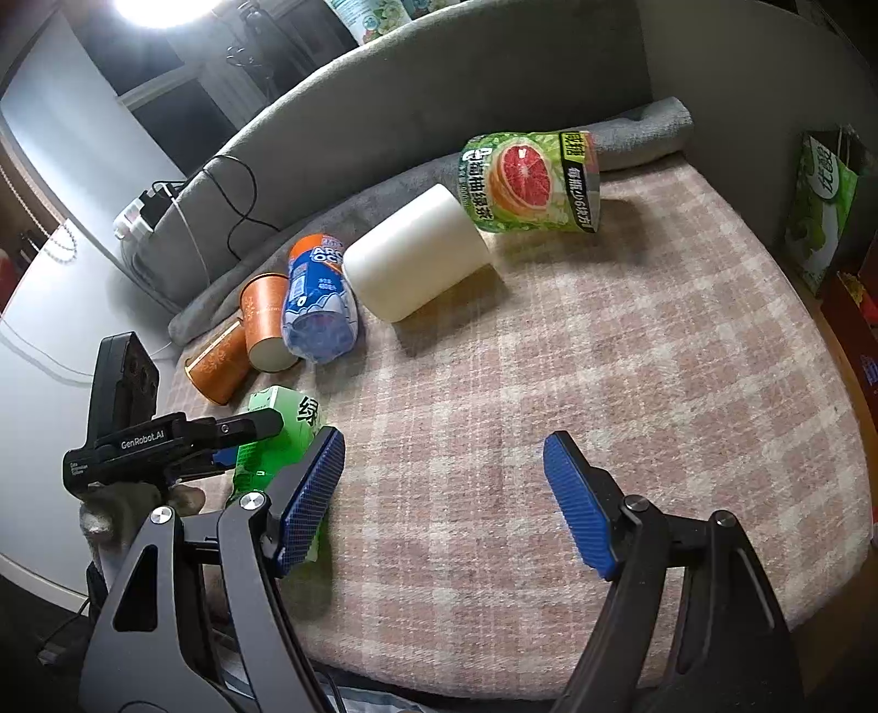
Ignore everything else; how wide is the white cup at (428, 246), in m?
0.093

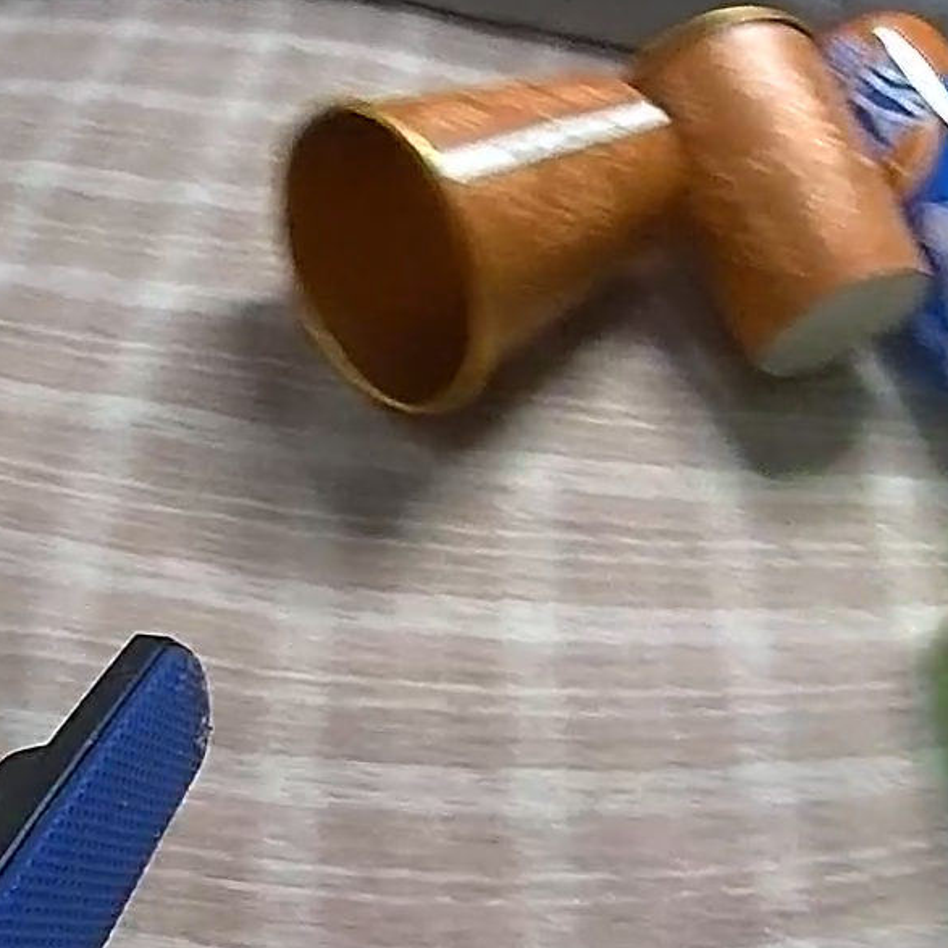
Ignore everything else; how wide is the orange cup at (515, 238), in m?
0.059

